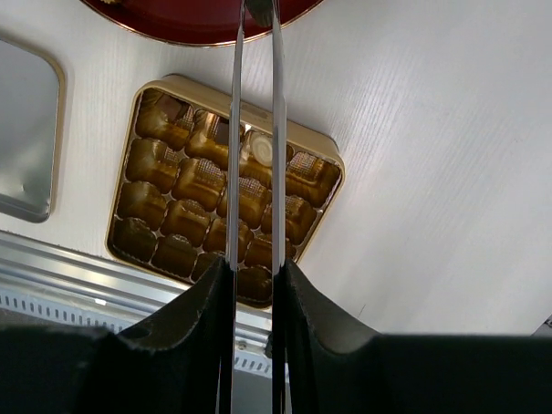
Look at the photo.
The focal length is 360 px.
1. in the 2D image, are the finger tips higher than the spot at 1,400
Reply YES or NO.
YES.
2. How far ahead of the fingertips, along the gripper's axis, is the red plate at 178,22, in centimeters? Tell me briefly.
22.9 centimetres forward.
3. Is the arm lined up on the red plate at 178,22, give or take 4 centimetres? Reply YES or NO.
NO.
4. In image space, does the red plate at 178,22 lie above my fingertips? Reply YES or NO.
YES.
